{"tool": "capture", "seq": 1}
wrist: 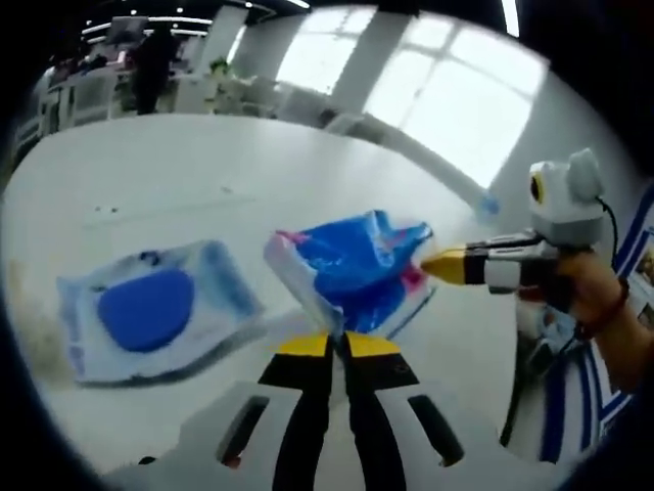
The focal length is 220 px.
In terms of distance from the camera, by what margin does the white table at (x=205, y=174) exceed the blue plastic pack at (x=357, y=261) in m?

The white table at (x=205, y=174) sits 0.19 metres further back.

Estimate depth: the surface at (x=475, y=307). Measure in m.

Around 0.38 metres.

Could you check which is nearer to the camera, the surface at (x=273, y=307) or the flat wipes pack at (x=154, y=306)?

Should be the flat wipes pack at (x=154, y=306).

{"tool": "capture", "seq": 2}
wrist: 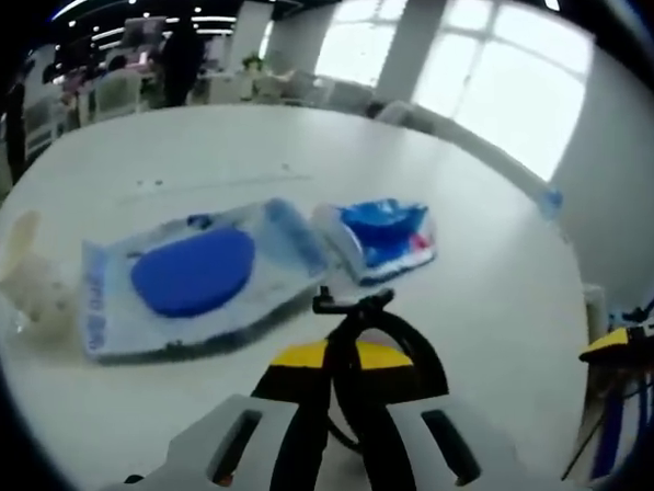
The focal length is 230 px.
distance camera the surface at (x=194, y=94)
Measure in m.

Roughly 1.90 metres.

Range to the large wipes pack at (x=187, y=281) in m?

It's about 0.15 metres away.

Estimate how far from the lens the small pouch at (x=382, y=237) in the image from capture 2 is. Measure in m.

About 0.24 metres from the camera.

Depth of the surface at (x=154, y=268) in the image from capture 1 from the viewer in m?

The surface at (x=154, y=268) in the image from capture 1 sits about 0.16 metres away.

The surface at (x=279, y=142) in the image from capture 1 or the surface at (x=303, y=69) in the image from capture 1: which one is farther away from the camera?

It would be the surface at (x=303, y=69) in the image from capture 1.

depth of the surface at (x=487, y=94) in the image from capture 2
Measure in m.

It's roughly 1.46 metres from the lens.

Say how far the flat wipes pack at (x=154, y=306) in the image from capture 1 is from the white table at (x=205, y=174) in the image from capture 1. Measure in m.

~0.28 metres

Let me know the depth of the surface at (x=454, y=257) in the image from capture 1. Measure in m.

That's 0.17 metres.

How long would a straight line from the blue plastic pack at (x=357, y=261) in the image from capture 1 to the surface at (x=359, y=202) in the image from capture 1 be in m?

It comes to 0.38 metres.

